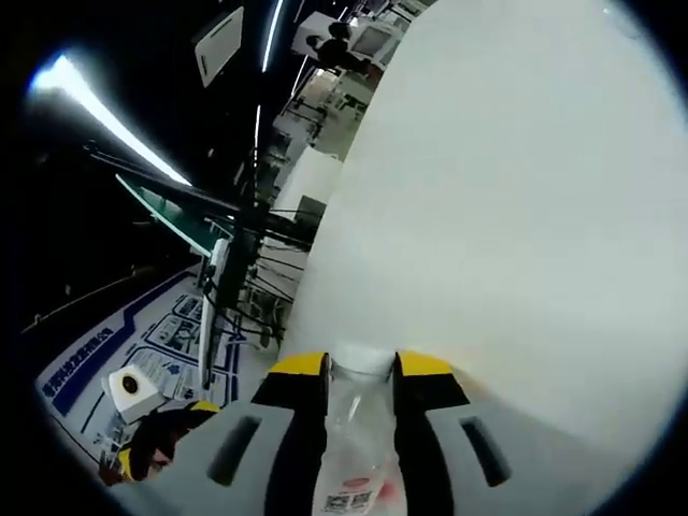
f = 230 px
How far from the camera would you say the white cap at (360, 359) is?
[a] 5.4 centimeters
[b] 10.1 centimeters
[b]
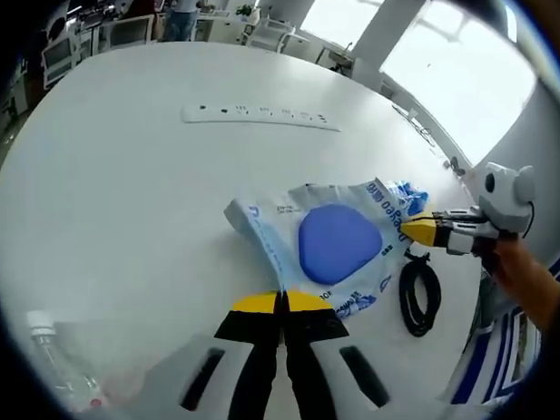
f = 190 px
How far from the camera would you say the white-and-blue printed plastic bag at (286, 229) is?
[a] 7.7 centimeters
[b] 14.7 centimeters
[b]
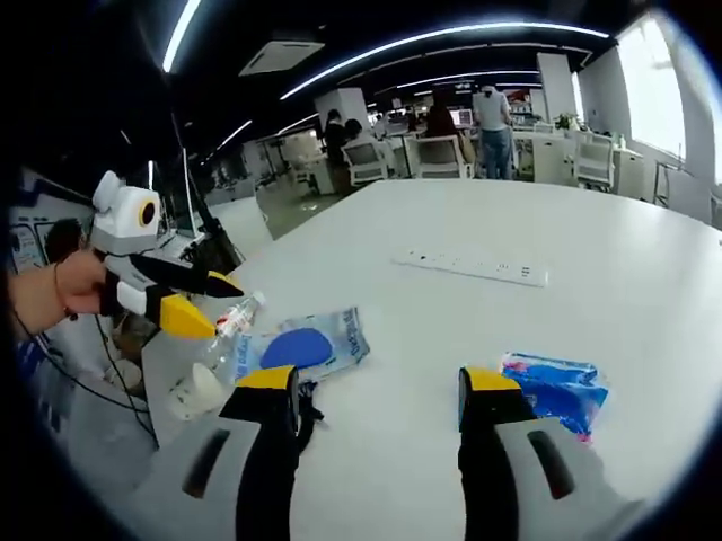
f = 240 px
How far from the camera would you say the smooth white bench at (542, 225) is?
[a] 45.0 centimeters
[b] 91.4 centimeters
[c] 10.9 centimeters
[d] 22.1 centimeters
[a]
